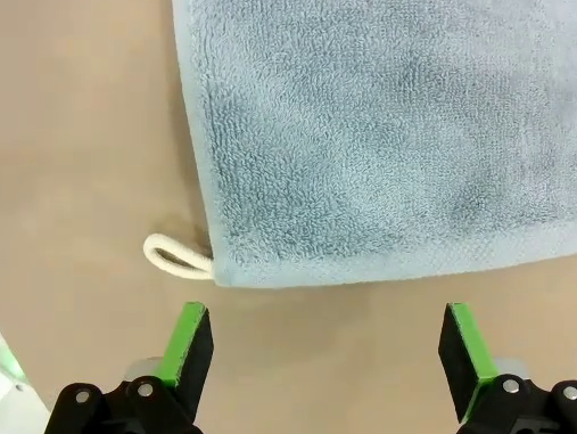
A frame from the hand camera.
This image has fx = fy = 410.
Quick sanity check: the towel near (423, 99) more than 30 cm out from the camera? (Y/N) N
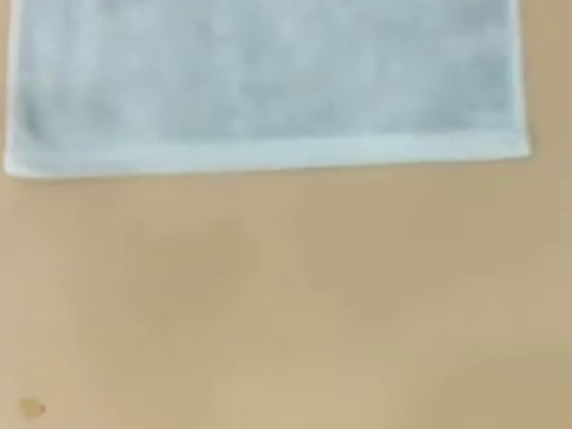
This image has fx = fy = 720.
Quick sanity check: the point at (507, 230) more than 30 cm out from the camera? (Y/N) Y
